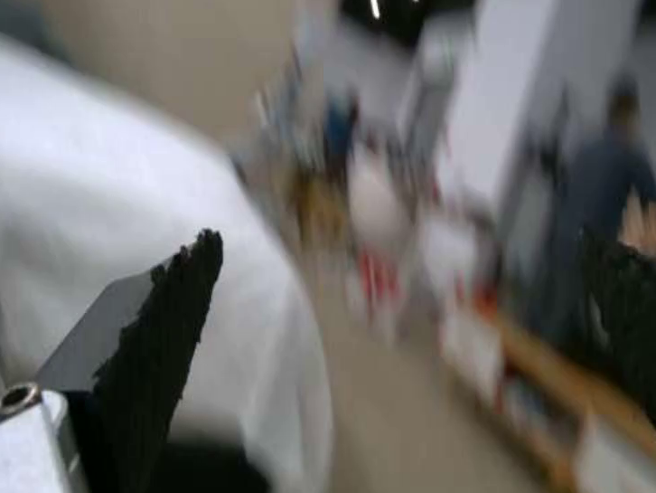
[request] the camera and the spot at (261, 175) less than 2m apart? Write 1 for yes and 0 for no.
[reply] 0
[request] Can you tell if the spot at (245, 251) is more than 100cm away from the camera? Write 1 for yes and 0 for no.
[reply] 0
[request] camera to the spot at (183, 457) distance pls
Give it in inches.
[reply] 25.2in
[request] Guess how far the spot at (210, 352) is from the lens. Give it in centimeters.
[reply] 62.1cm
